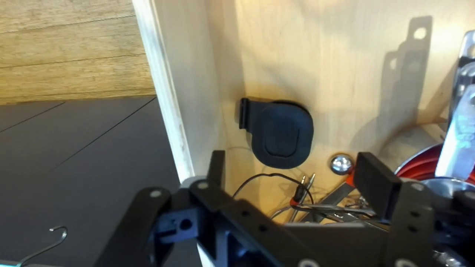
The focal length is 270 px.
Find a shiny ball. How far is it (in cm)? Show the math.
Location: (341, 164)
Edge pixels: (336, 174), (345, 155)
Apparent size = sqrt((345 - 336)**2 + (174 - 155)**2) = 21 px
Real size ~ 2.1 cm
Distance from the camera = focal length * real size / apparent size = 270 * 2.1 / 21 = 27.0 cm
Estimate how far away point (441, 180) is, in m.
0.187
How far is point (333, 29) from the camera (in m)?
0.208
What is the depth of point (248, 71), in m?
0.237
